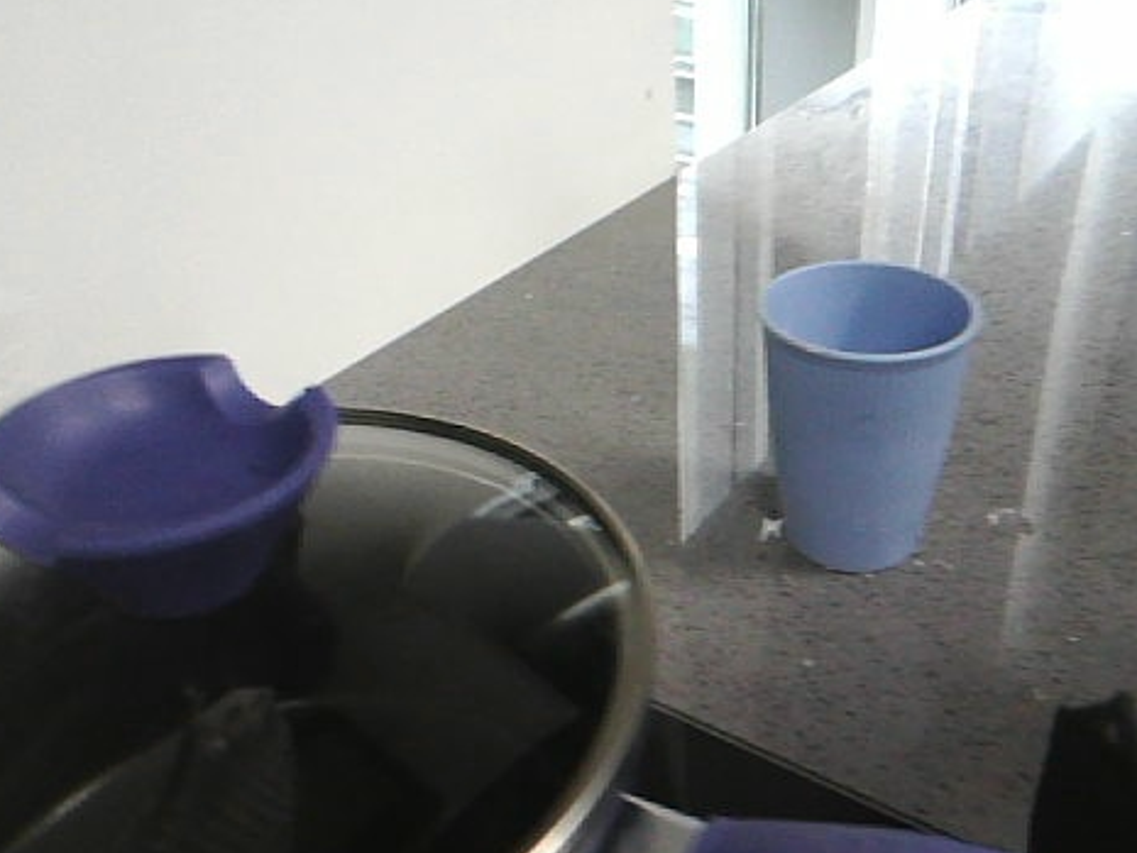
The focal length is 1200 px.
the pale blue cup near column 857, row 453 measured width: 7 centimetres
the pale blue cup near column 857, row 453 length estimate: 12 centimetres
